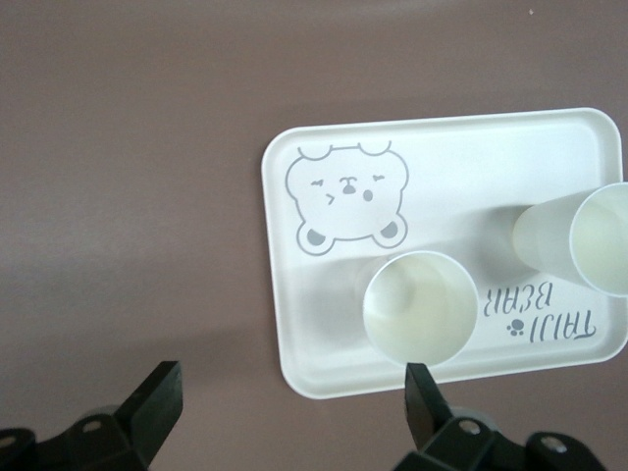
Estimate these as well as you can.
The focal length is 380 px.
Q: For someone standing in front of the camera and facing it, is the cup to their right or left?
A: left
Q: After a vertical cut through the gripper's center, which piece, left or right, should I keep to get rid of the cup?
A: left
